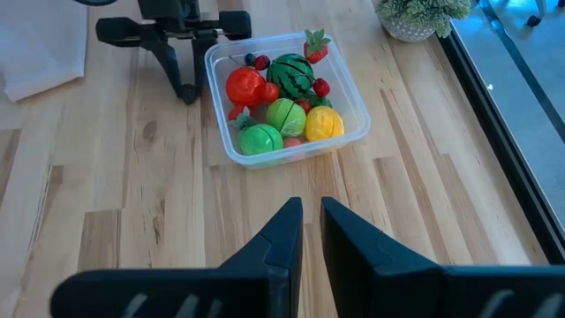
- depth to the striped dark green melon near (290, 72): 38 cm
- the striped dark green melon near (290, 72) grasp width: 6 cm
